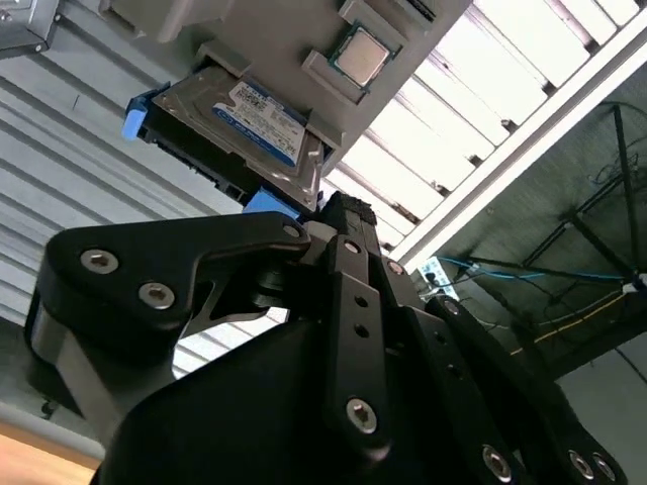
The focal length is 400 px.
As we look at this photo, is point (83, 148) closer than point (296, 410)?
No

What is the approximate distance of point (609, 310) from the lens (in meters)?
1.459

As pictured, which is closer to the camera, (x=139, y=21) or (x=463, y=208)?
(x=139, y=21)

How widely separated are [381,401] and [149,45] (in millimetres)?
351

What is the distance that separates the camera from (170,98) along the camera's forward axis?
20.7 cm

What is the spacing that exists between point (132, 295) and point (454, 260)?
1.430 metres

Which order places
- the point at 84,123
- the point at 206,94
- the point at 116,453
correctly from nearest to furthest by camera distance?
the point at 116,453 < the point at 206,94 < the point at 84,123

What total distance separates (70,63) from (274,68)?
17.6 centimetres

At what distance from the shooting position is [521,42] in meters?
0.313

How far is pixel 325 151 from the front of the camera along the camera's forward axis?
32.3 centimetres

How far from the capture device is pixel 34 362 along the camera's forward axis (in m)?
0.080

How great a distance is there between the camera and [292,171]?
0.243m

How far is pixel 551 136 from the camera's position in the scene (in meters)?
0.349

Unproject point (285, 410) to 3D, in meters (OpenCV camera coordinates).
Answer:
(-0.006, 0.028, 0.067)

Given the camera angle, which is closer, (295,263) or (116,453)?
(116,453)

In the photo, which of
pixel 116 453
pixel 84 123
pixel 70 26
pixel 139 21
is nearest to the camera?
pixel 116 453

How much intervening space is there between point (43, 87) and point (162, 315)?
1.257 feet

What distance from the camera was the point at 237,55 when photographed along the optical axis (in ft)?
1.037

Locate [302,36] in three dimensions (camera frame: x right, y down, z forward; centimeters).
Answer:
(-1.5, -15.9, 31.1)

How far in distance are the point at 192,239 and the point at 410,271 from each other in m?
0.365

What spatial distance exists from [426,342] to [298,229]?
47 millimetres

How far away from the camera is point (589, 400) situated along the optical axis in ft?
4.517

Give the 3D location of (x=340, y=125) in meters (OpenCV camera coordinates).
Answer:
(0.016, -0.099, 0.346)
